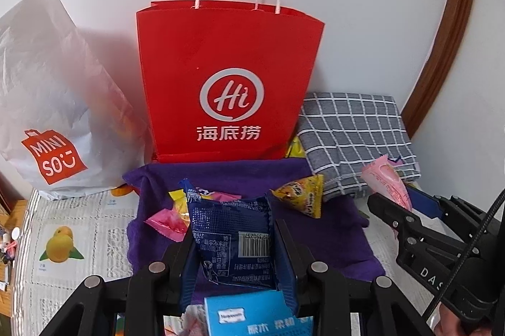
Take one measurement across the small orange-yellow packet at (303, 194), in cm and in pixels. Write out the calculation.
Real size: about 8.4 cm
Endpoints: (271, 193), (322, 196)
Size in pixels = sqrt((322 - 271)^2 + (196 - 193)^2) = 51 px
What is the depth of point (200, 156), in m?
0.355
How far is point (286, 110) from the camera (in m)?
0.317
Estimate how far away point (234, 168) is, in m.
0.364
